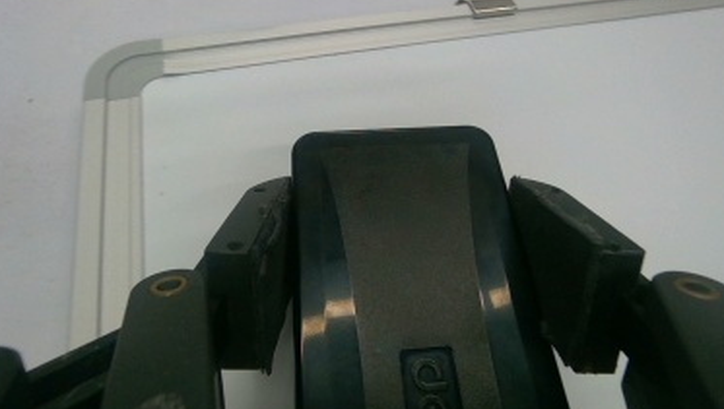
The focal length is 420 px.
(1) Is an eraser visible? True or false?
Solution: true
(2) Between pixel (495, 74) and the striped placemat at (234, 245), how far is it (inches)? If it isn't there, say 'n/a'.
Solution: n/a
(3) whether pixel (666, 202) is farther from the viewer than pixel (433, 185)
True or false?
Solution: true
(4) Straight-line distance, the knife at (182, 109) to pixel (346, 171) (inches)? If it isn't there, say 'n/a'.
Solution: n/a
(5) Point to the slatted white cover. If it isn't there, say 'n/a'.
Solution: n/a
(6) How far do you reckon pixel (682, 262) is from pixel (717, 237) (inches)?
Solution: That's roughly 0.7 inches.
